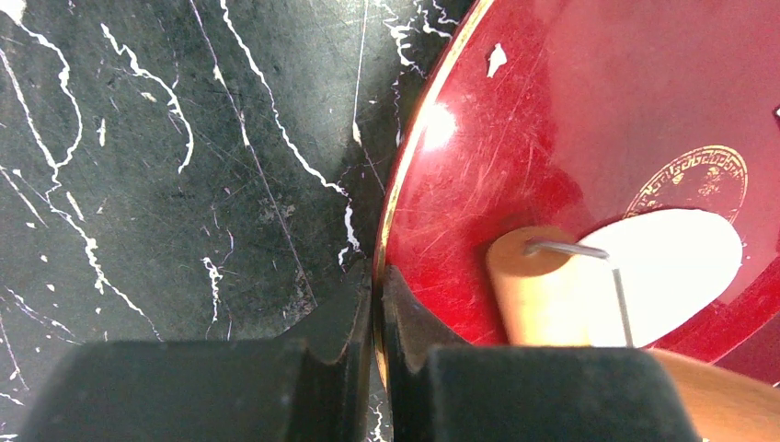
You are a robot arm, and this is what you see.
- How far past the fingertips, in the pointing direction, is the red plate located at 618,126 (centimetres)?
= 4
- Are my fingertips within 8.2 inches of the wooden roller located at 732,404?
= Yes
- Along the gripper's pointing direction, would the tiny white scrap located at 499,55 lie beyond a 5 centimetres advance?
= No
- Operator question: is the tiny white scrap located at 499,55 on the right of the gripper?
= Yes
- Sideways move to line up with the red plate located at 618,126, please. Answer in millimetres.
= right: 89
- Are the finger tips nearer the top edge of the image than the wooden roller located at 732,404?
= Yes
